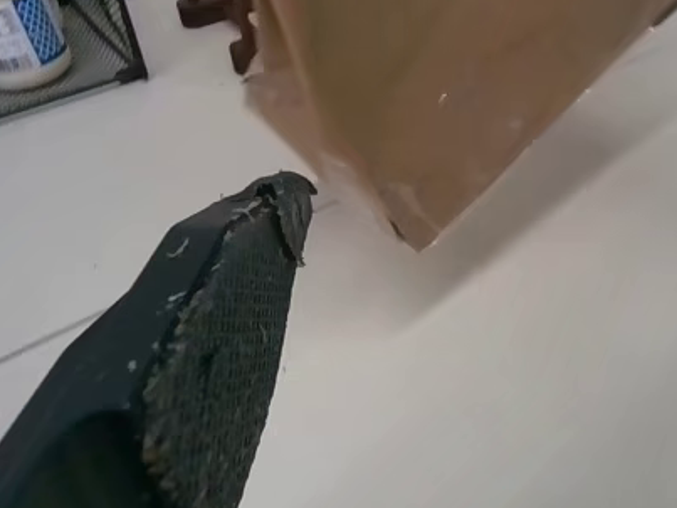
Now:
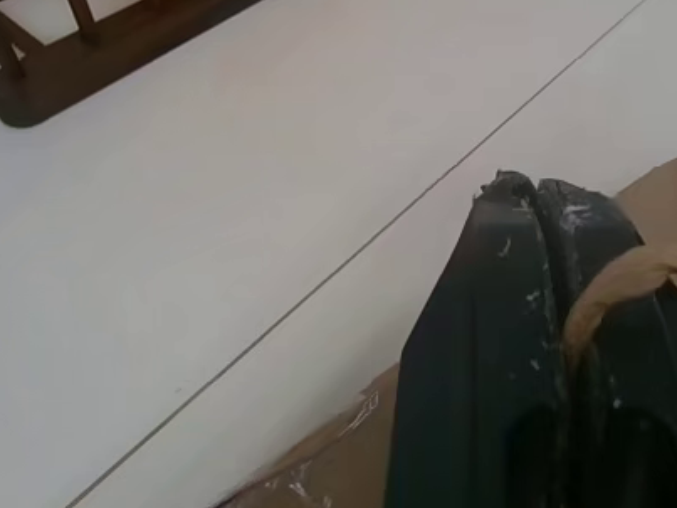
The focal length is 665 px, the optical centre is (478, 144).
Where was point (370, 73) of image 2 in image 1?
hidden
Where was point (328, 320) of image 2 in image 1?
hidden
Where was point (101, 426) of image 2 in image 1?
hidden
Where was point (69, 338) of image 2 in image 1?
[256, 173]
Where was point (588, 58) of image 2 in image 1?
[632, 63]
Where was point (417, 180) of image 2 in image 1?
hidden
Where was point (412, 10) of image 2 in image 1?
hidden
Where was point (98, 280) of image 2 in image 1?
[276, 149]
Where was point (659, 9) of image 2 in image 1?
out of view
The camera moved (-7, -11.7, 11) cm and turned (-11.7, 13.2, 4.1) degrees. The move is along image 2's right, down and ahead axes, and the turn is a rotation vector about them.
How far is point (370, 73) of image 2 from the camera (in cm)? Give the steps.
Match in image 1: hidden, so can't triangulate
Depth ≈ 35.0 cm
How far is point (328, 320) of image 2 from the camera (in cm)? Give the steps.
Match in image 1: hidden, so can't triangulate
Depth ≈ 25.3 cm
